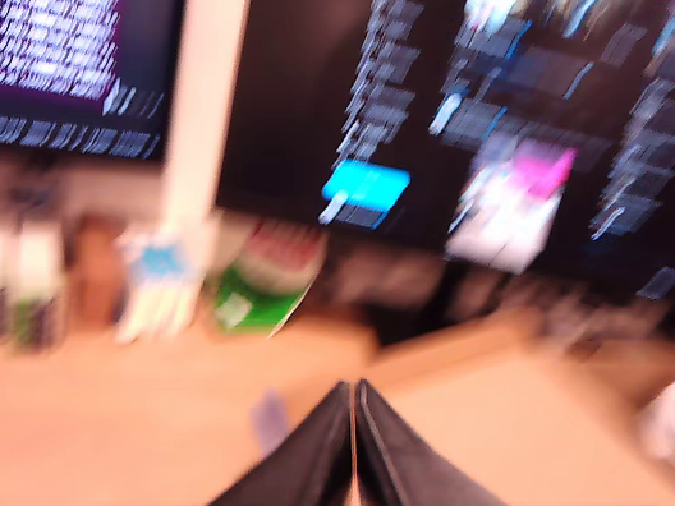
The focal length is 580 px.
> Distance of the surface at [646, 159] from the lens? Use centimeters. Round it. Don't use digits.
Fifty-four centimetres
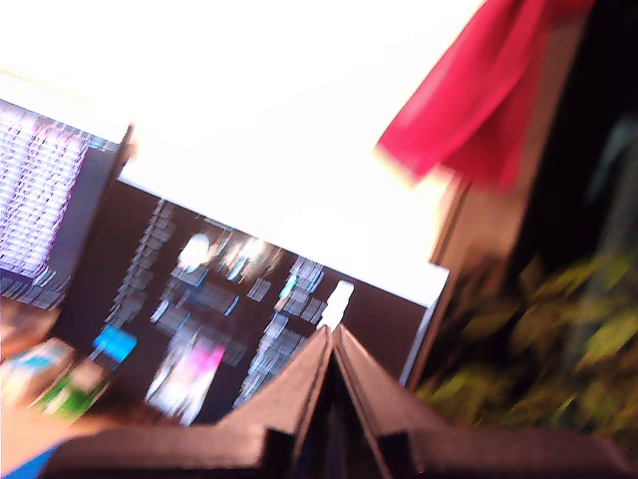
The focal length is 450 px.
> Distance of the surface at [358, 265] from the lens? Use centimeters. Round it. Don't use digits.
Fifty-nine centimetres
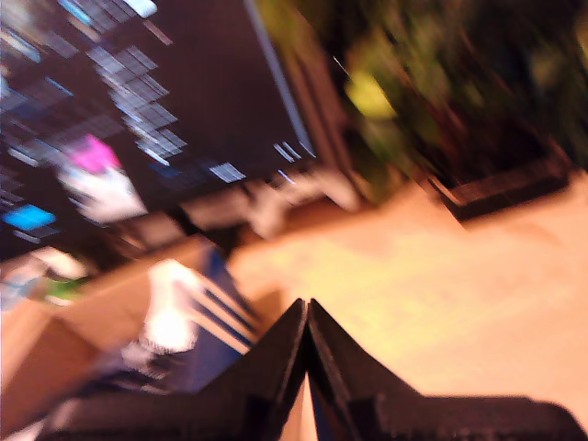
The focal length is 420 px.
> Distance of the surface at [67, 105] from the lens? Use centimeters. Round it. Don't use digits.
Fifty-one centimetres
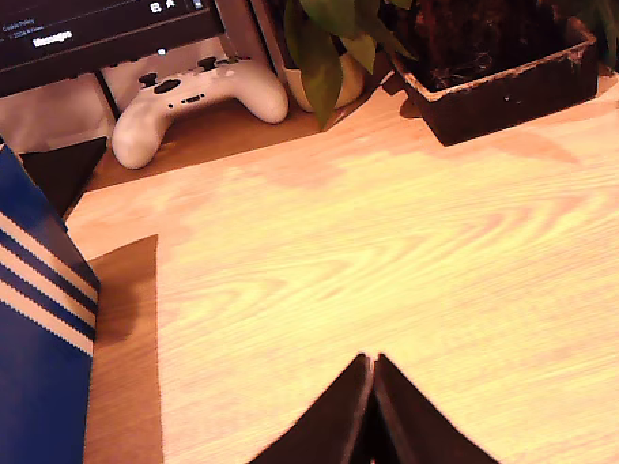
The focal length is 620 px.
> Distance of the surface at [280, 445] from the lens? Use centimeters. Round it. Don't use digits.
Nine centimetres
